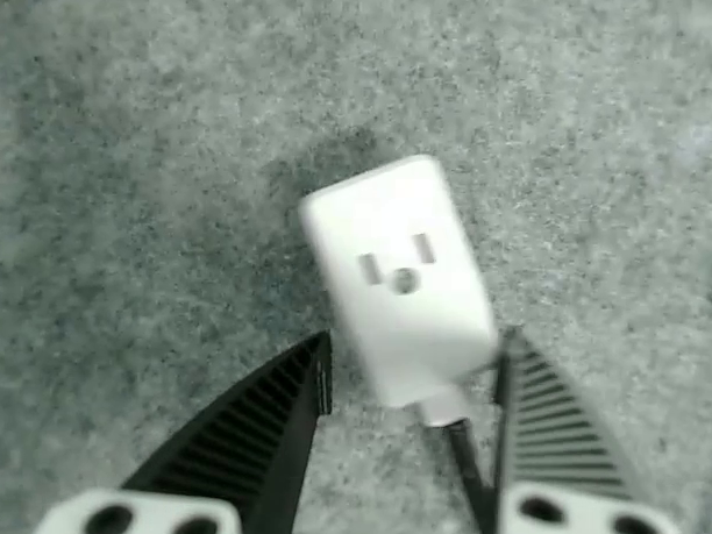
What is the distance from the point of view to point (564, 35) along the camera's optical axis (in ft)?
0.446

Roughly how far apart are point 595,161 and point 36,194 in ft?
0.449

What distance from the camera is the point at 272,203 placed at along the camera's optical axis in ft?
0.421

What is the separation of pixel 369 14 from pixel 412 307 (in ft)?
0.252

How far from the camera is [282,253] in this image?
0.127m

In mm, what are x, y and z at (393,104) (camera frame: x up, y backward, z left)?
(41, -132, -9)

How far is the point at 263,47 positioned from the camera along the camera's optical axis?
13.2 centimetres

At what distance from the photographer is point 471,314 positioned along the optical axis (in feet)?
0.361

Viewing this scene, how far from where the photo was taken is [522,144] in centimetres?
13.3

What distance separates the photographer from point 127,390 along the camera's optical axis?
123 millimetres

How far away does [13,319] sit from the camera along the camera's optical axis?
0.123 meters

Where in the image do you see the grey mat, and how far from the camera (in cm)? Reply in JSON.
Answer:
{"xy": [127, 168], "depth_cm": 12.7}

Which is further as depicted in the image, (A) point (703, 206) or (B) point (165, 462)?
(A) point (703, 206)

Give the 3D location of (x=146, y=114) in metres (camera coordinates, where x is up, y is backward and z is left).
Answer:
(0.037, -0.129, 0.051)

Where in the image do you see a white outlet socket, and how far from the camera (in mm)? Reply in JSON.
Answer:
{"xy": [393, 273], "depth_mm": 108}

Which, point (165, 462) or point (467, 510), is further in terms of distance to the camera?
point (467, 510)

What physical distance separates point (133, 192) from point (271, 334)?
4.8 cm

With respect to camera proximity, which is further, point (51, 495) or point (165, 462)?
point (51, 495)
